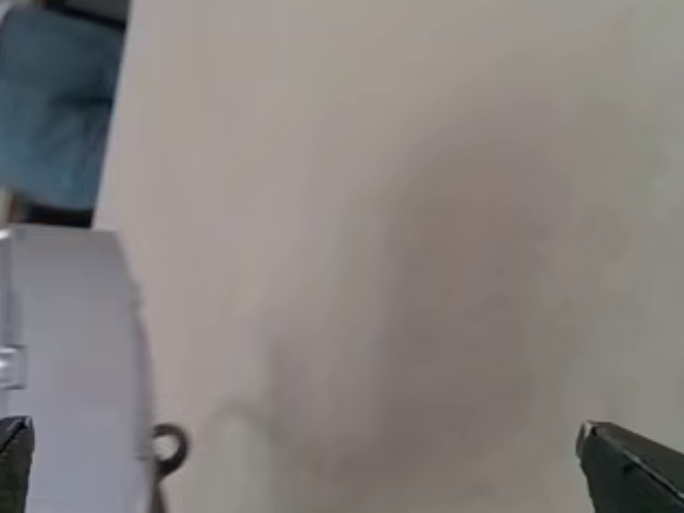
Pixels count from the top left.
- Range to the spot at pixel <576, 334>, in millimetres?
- Approx. 180 millimetres.
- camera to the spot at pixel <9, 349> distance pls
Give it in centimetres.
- Approx. 14.3 centimetres.
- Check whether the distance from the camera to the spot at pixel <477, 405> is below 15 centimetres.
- No.
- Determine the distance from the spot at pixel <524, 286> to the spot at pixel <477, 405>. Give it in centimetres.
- Approx. 3.0 centimetres.
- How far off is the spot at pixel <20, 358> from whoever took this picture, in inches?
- Approx. 5.6 inches.
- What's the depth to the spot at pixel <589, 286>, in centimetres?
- Approx. 18.0 centimetres.
